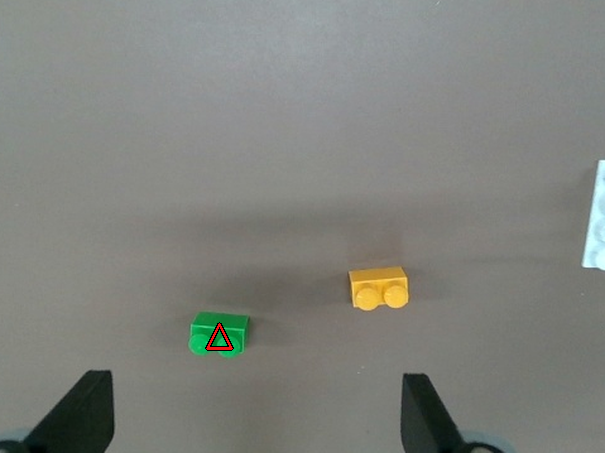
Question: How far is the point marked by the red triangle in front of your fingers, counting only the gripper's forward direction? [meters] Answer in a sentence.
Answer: The approach depth from the fingertips to the point marked by the red triangle is about 0.384 m.

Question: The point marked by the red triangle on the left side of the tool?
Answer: Yes.

